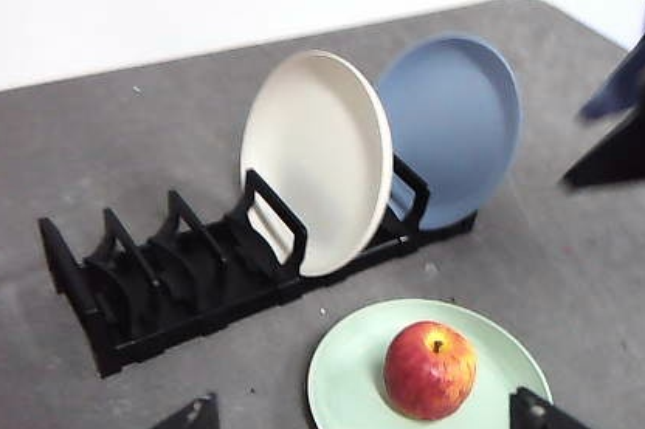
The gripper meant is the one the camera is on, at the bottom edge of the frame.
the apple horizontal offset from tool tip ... Right 4.8 cm
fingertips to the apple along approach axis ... 36.5 cm
